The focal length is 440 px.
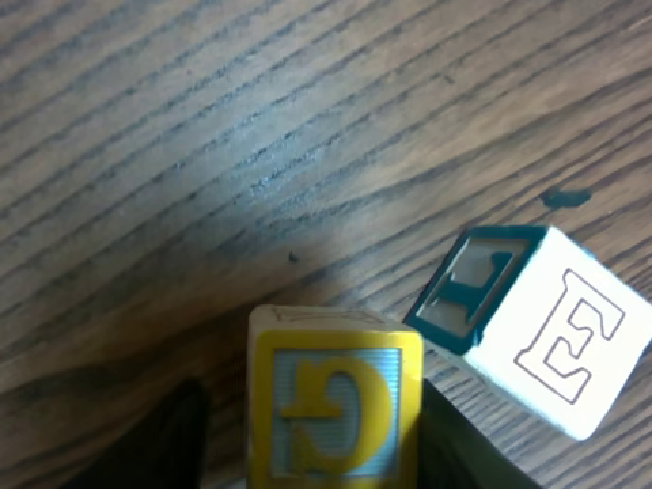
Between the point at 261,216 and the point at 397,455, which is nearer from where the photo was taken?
the point at 397,455

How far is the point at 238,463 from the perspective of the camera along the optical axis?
101 millimetres

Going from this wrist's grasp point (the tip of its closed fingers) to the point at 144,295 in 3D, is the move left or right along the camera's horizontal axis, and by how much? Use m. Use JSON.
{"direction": "left", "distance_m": 0.034}

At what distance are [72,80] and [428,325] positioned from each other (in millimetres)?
95

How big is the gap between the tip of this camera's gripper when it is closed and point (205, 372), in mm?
22

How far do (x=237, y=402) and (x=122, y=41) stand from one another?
8.7 centimetres

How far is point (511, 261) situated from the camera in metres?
0.086

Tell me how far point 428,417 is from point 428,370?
34 mm

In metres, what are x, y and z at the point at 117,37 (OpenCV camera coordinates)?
(-0.048, -0.047, 0.097)

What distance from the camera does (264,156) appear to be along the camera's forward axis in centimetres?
10.3

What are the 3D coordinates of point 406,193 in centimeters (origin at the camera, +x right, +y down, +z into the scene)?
(2.0, -1.2, 11.0)

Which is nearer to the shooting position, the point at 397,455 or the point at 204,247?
the point at 397,455

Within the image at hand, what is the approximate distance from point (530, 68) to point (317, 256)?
7.4cm

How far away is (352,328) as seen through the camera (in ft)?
0.255

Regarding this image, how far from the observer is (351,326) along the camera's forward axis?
7.9cm

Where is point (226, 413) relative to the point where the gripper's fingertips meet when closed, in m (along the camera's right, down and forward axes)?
(-0.016, 0.005, 0.006)

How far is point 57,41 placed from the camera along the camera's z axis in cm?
9.5

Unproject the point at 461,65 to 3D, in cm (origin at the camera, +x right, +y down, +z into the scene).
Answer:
(3.4, -4.5, 11.3)

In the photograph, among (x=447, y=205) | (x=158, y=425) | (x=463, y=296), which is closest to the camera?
(x=158, y=425)

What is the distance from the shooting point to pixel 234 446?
0.332 ft

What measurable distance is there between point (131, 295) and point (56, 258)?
0.018 meters

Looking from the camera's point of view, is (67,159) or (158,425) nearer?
(158,425)

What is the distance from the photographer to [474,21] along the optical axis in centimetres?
11.4

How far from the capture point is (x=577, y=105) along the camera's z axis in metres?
0.119

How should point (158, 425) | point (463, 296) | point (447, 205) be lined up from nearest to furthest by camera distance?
point (158, 425) < point (463, 296) < point (447, 205)

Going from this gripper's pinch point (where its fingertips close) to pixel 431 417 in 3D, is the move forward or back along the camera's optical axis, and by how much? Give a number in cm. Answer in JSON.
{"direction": "back", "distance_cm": 1.8}

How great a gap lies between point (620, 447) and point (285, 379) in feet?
0.333
